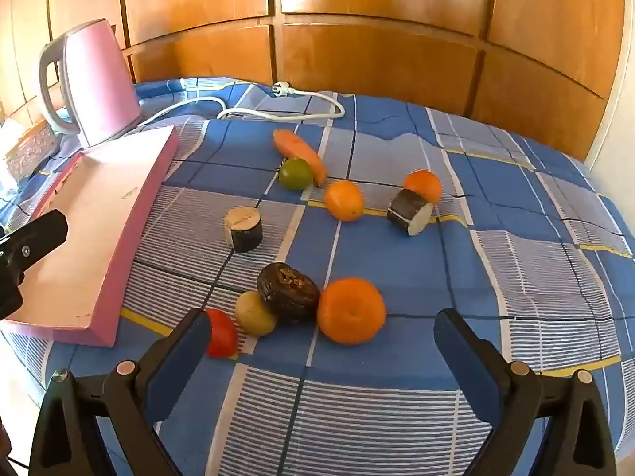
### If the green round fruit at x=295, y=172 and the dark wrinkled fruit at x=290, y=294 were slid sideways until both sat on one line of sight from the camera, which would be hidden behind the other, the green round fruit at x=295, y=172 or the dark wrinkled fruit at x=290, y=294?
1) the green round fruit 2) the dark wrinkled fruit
1) the green round fruit

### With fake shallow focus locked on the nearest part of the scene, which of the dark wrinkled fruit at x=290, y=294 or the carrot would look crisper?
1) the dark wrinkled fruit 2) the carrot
1) the dark wrinkled fruit

